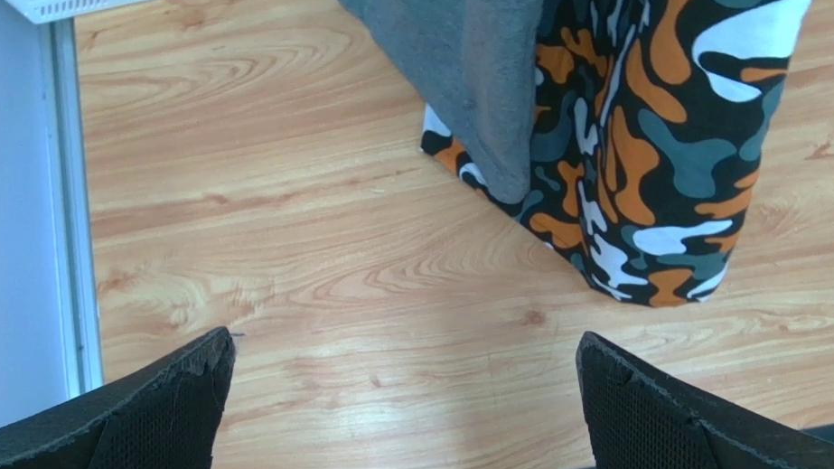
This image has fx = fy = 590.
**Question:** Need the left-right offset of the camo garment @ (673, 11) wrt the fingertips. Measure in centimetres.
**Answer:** Right 10.2 centimetres.

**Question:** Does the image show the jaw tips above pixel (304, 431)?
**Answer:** Yes.

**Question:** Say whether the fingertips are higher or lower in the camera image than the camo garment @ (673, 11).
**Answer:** Lower.

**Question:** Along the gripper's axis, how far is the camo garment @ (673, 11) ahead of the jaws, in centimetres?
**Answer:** 13.9 centimetres.

